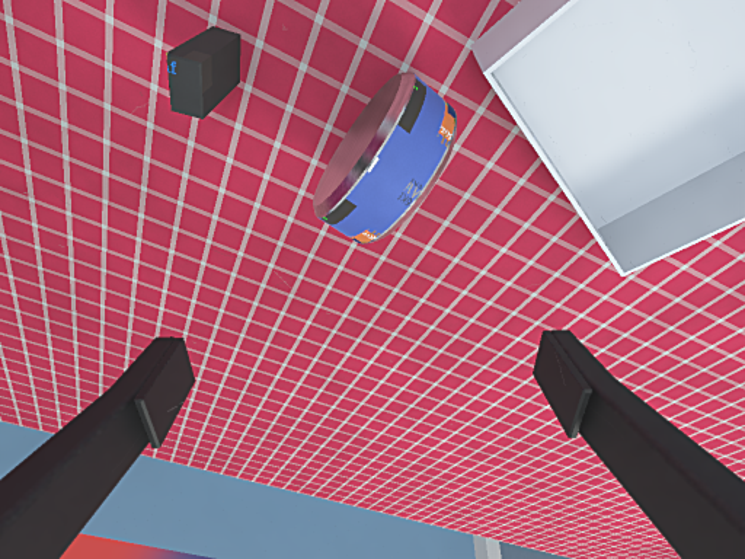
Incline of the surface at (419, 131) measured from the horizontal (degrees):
50
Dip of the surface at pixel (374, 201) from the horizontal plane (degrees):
1
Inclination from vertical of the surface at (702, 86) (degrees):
90
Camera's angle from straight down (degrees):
42
